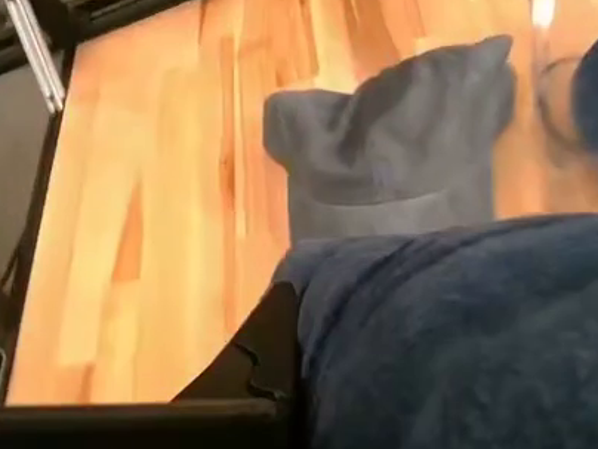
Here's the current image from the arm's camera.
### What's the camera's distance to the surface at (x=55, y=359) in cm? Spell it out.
Forty-one centimetres

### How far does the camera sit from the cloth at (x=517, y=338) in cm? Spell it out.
Six centimetres

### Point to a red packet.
No red packet in this image

